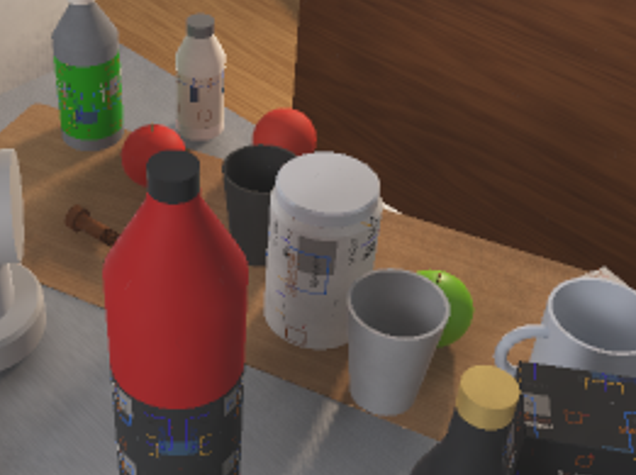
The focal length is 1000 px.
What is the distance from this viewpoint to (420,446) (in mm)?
806

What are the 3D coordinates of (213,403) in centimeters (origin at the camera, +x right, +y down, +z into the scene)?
(-6.5, 10.3, 62.4)

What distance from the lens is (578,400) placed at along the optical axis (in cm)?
65.8

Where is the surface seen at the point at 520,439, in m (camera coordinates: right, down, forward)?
(0.121, 0.123, 0.646)

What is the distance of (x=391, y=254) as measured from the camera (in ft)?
3.185

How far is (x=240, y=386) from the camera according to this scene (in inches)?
25.43

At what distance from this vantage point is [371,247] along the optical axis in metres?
0.815

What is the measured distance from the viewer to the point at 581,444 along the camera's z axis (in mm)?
633

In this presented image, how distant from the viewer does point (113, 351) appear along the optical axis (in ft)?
2.005

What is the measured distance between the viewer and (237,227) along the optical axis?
2.998 ft

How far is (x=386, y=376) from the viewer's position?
784mm

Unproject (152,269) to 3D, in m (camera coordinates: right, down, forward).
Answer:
(-0.093, 0.018, 0.558)
